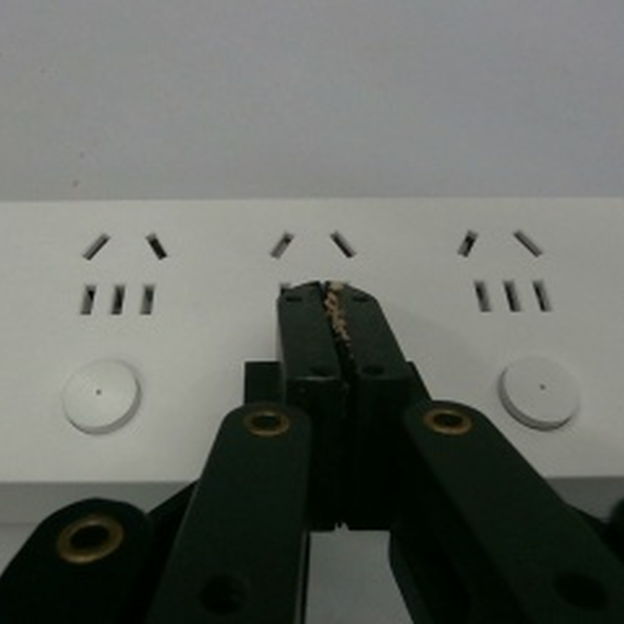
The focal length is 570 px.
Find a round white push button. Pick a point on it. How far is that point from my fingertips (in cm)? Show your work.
Where the fingertips would meet: at (322, 344), depth ≈ 11.2 cm
Round white push button: at (539, 393), depth ≈ 10.6 cm
Forward = object depth - fingertip depth = 10.6 - 11.2 = -0.6 cm
Right of the fingertips ≈ 4.0 cm
Down from the fingertips ≈ 0.9 cm
Total distance = sqrt(forward^2 + right^2 + down^2) = sqrt((-0.6)^2 + 4.0^2 + 0.9^2) = 4.1 cm
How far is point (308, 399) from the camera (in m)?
0.08
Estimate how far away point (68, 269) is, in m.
0.12
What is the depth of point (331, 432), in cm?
7.7
